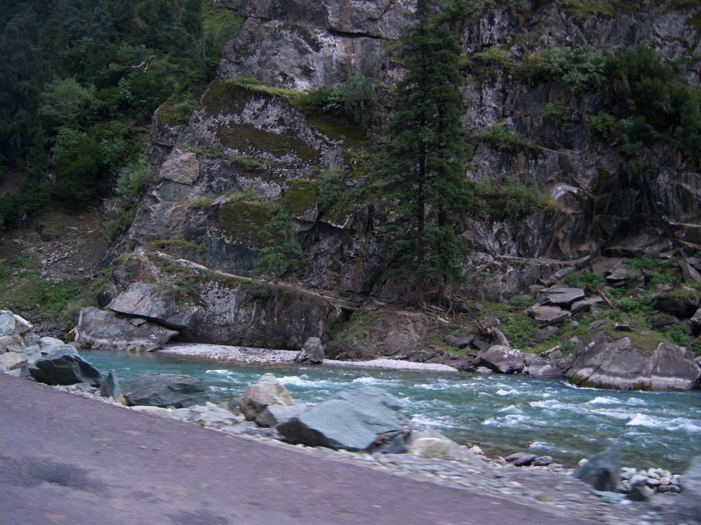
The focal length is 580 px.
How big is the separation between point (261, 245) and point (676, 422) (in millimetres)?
19436

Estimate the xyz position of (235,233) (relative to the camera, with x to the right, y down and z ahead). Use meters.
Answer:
(-5.53, -1.39, 27.86)

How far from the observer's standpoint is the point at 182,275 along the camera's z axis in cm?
2692

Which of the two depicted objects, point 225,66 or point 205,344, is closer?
point 205,344

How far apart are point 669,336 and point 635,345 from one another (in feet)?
8.97

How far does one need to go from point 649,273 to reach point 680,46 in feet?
53.4

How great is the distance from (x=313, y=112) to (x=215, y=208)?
25.3 feet

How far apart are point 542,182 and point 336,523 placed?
28903 mm

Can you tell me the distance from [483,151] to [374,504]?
27989 mm

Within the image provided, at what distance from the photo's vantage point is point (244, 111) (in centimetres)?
3238

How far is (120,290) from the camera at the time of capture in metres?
27.1

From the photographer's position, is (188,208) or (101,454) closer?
(101,454)

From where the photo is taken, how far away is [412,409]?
12461 millimetres

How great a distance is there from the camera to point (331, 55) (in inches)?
1436

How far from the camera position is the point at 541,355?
68.4 ft

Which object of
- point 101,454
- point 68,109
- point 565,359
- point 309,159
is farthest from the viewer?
point 68,109

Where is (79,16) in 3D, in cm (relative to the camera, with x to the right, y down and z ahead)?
(-2347, -2134, 5025)

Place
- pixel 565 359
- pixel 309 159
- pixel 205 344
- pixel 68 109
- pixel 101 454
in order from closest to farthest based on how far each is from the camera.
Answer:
1. pixel 101 454
2. pixel 565 359
3. pixel 205 344
4. pixel 309 159
5. pixel 68 109

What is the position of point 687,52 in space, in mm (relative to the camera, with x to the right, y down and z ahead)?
(19400, -12113, 33438)

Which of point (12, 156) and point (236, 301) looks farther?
point (12, 156)

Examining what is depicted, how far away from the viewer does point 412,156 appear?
25.6 metres

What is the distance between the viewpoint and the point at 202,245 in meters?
28.4

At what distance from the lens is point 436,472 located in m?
6.40
